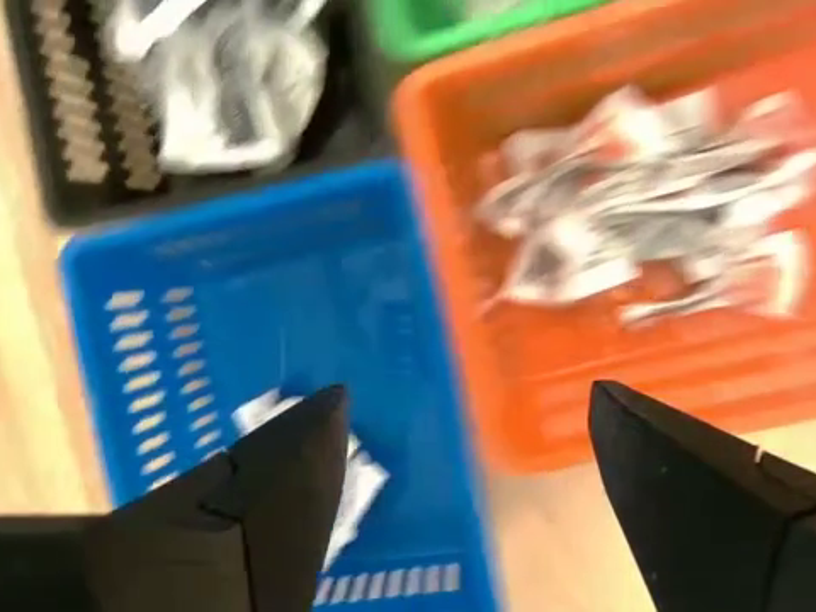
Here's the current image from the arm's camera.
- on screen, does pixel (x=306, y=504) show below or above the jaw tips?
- Below.
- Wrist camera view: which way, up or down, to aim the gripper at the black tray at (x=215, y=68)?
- Up.
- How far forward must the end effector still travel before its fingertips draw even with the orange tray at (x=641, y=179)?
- 77mm.
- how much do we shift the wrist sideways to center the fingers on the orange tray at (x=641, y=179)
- 60mm to the right.
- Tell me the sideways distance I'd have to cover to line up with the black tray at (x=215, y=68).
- 78mm to the left.
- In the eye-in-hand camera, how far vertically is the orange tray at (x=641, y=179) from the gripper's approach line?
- 34mm up.
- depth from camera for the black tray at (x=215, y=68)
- 184mm.
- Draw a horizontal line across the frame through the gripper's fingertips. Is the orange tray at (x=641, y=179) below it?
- No.
